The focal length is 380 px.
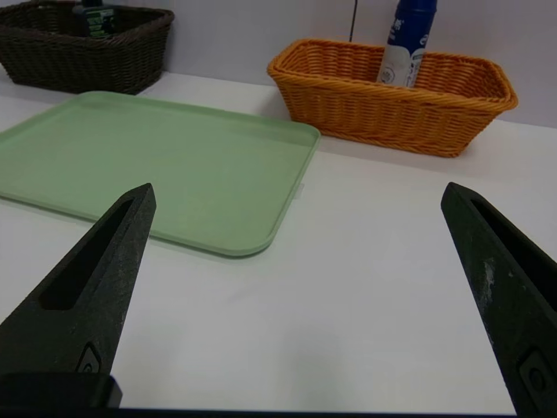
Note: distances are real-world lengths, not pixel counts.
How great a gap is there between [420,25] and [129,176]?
390 millimetres

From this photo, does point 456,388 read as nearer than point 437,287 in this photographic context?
Yes

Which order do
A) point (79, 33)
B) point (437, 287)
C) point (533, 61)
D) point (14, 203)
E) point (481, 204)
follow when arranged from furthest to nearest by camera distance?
point (79, 33) > point (533, 61) > point (14, 203) > point (437, 287) > point (481, 204)

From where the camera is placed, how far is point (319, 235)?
35.3 centimetres

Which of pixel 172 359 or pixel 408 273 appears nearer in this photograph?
pixel 172 359

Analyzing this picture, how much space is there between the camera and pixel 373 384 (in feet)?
0.786

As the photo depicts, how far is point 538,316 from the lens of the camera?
0.247 feet

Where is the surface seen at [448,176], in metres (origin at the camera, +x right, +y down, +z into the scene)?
(0.203, -0.039, 0.456)

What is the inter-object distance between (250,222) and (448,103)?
0.257 meters

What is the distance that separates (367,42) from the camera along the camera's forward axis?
0.585m

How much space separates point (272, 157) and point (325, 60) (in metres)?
0.243

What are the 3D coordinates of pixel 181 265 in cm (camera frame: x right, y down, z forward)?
(-8.2, 4.7, 31.3)

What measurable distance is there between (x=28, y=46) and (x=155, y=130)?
10.03 inches

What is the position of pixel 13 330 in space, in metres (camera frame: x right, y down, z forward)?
(-0.048, 0.022, 0.065)

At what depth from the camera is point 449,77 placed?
572mm

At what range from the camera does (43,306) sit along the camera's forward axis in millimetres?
73

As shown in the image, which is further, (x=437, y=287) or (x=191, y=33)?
(x=191, y=33)

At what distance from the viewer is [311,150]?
0.465 metres

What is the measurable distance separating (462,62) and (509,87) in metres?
0.122

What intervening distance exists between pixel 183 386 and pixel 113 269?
0.175 meters

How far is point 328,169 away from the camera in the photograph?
1.477ft

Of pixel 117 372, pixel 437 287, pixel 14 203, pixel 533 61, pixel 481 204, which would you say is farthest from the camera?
pixel 533 61

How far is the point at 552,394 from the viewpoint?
0.233 ft
